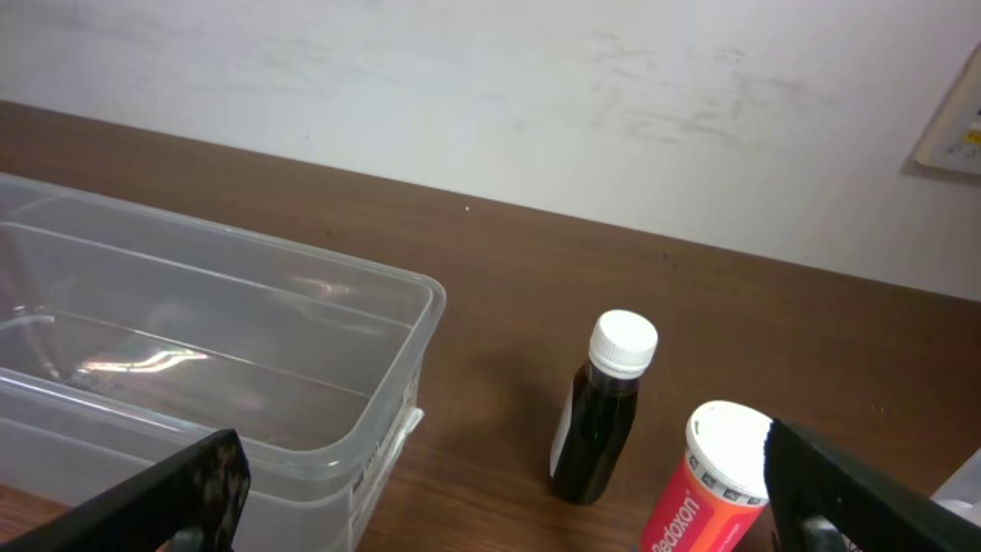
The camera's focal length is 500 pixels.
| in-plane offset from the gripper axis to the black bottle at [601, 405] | 6 cm right, then 9 cm down |
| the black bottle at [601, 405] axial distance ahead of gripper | 12 cm |
